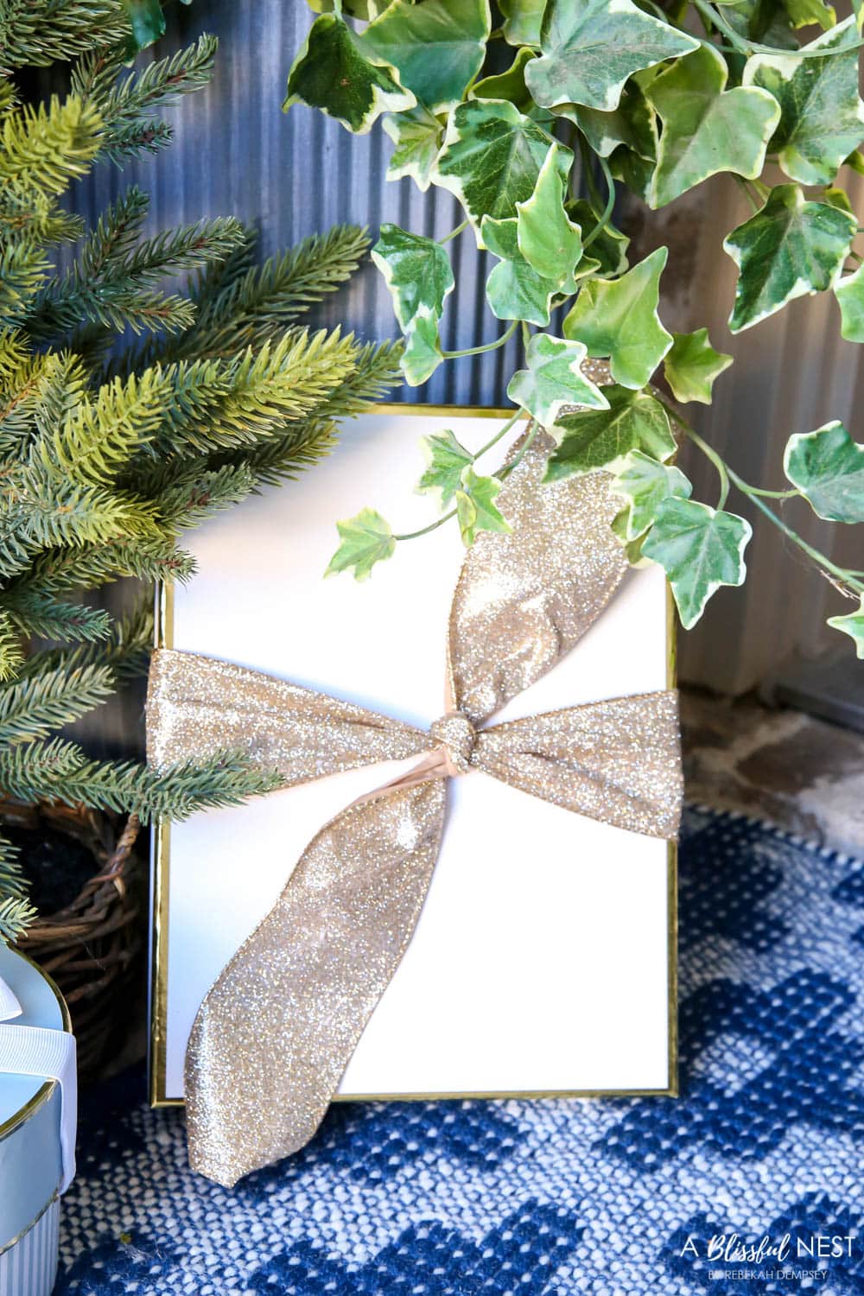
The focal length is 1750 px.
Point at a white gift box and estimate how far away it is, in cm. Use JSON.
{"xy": [508, 857], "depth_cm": 82.0}
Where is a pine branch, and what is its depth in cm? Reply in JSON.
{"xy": [131, 275], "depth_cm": 74.1}
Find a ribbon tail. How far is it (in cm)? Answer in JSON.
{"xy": [310, 984], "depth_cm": 79.8}
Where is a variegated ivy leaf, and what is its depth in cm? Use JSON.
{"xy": [706, 124], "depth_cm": 67.9}
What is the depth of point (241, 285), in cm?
80.2
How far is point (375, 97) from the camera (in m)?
0.693
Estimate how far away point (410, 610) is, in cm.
81.8
